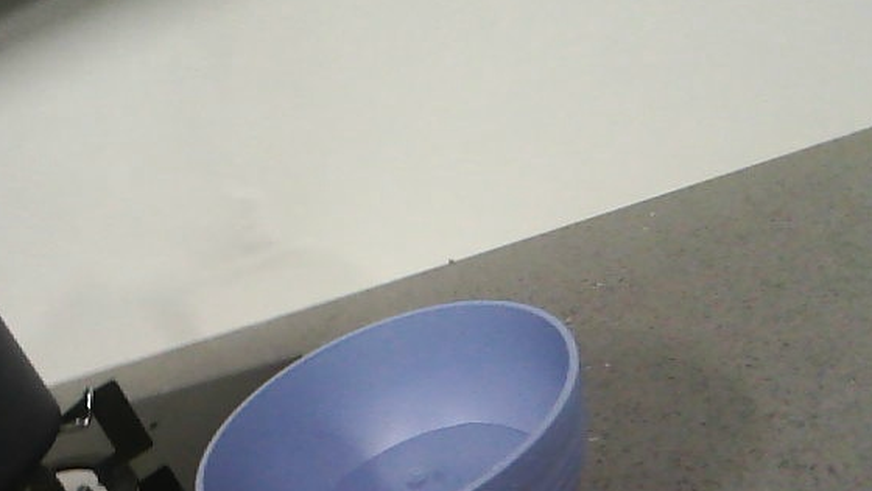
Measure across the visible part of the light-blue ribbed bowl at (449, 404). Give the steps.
Real size ≈ 14.4 cm
Edges: (205, 454), (584, 442)
Size in pixels = √((584 - 205)² + (454 - 442)²) = 379 px
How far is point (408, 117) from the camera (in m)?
0.549
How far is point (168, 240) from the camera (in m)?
0.618
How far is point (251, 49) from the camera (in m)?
0.539
